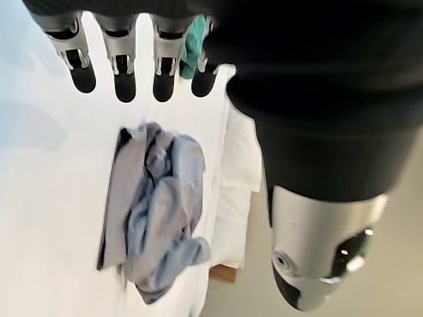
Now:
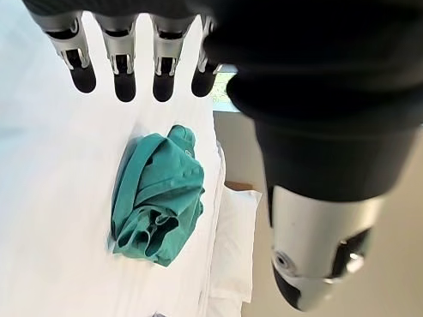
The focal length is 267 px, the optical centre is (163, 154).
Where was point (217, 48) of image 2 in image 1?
on the gripper
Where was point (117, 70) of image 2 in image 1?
on the gripper
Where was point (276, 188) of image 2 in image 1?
on the gripper
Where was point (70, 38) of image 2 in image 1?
on the gripper
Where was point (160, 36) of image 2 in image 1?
on the gripper
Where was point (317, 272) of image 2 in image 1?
on the gripper
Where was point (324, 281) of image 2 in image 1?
on the gripper
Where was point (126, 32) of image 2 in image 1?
on the gripper
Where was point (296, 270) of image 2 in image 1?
on the gripper
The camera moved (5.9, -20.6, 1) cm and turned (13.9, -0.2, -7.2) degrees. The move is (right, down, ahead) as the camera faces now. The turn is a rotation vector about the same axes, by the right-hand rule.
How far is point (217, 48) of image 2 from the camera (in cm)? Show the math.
Same point in image 1: it moves with the camera, so can't triangulate
Estimated depth ≈ 6.8 cm
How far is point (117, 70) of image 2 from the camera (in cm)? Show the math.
Same point in image 1: it moves with the camera, so can't triangulate
Estimated depth ≈ 15.9 cm
